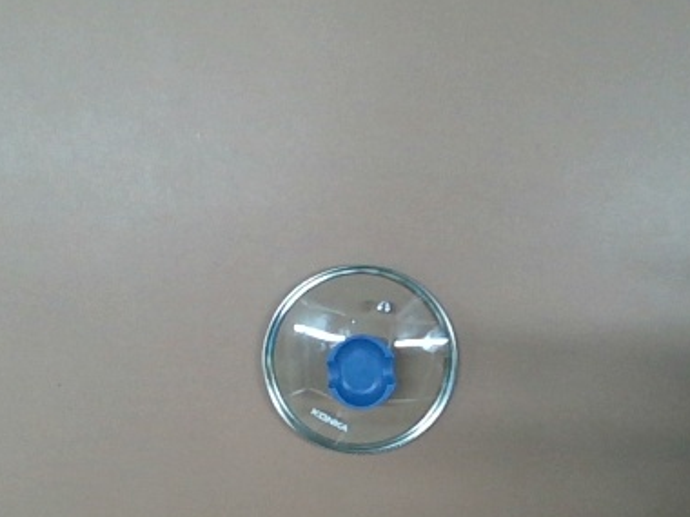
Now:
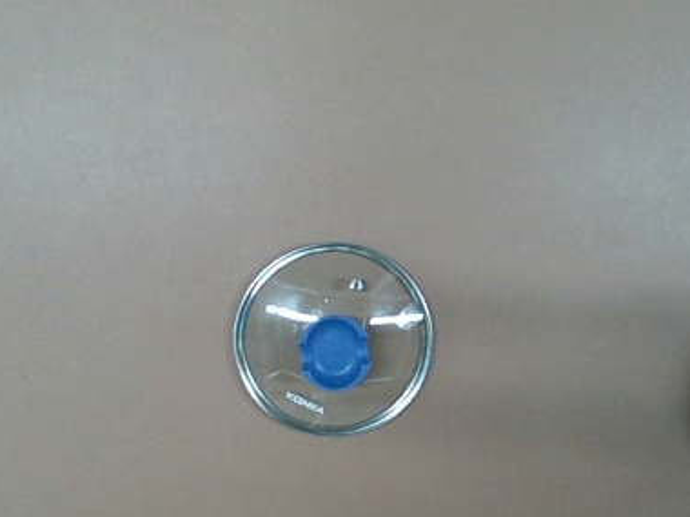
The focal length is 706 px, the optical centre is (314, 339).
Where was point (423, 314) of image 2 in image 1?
[449, 338]
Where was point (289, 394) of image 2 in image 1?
[315, 411]
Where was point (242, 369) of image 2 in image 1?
[269, 384]
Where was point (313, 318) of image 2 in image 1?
[340, 337]
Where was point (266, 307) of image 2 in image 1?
[294, 326]
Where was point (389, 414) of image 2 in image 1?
[412, 434]
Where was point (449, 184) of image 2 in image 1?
[477, 212]
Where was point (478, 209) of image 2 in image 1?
[505, 237]
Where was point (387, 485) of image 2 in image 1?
[407, 505]
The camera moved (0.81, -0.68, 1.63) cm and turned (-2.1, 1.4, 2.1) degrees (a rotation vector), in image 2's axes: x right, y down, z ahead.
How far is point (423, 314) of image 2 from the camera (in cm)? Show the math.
Same point in image 1: (449, 338)
Lens distortion: small
Corrected for the turn = (449, 338) rotated by (2.1, -1.4, -2.1) degrees = (431, 308)
Disparity in x = 431 - 423 = 8 px, too small to triangulate
Depth ≈ 61.2 cm
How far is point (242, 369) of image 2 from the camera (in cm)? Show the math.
Same point in image 1: (269, 384)
Lens distortion: small
Corrected for the turn = (269, 384) rotated by (2.1, -1.4, -2.1) degrees = (253, 360)
Disparity in x = 253 - 242 = 11 px
Pixels from centre = 253 - 314 = -61 px
Depth = (focal length × move right - pixels from centre × move ahead) / disparity = (706 × 0.81 - (-61) × 1.63) / 11 = (571.86 - (-99.43)) / 11 = 671.29 / 11 = 61.0 cm
